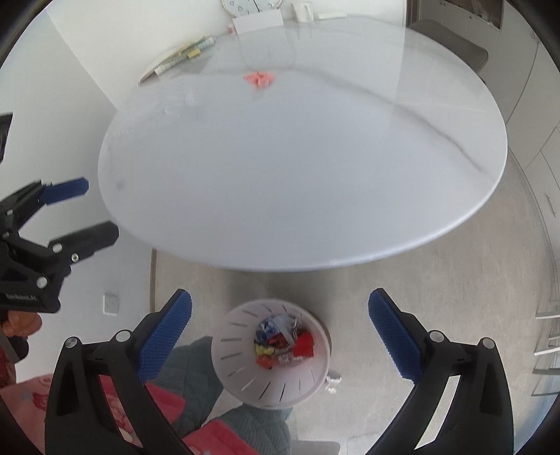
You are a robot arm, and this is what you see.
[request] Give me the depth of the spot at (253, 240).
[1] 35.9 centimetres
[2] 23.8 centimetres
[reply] 2
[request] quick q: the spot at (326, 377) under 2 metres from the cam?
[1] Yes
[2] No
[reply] 1
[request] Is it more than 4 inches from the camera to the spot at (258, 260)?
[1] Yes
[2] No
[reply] 1
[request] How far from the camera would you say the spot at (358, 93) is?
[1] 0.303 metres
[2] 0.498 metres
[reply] 1
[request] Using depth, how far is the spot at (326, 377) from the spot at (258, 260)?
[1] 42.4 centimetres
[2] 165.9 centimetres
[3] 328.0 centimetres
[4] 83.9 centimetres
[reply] 4
